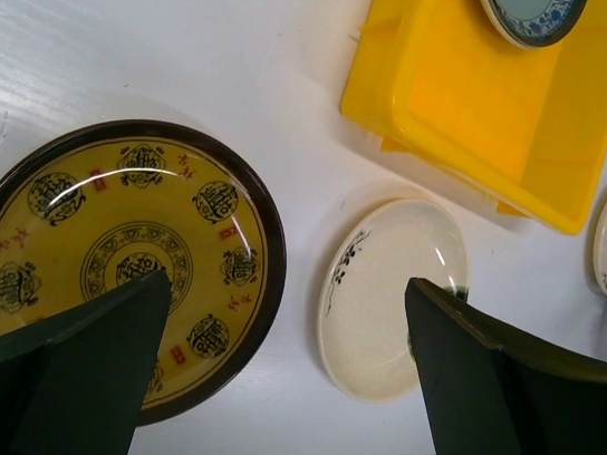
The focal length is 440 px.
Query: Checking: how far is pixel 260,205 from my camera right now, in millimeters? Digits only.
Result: 242
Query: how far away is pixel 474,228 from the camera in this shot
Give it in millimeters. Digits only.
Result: 379
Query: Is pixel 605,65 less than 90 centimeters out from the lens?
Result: yes
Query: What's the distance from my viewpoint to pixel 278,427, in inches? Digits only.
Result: 11.4
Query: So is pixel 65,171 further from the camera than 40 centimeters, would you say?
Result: no
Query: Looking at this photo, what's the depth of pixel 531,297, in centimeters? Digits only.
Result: 45.4
